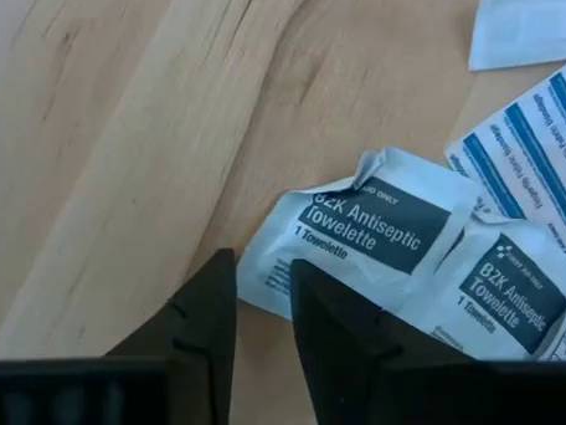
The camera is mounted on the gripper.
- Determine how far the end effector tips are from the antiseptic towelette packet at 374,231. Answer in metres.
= 0.031
